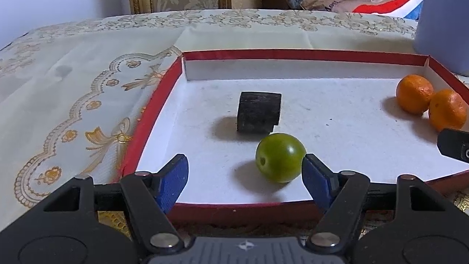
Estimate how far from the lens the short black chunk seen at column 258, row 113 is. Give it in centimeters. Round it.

21 cm

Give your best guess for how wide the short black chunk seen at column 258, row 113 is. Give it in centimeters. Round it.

3 cm

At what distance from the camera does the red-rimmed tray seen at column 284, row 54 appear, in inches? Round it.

12 in

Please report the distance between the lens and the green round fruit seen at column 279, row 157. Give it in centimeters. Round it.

17 cm

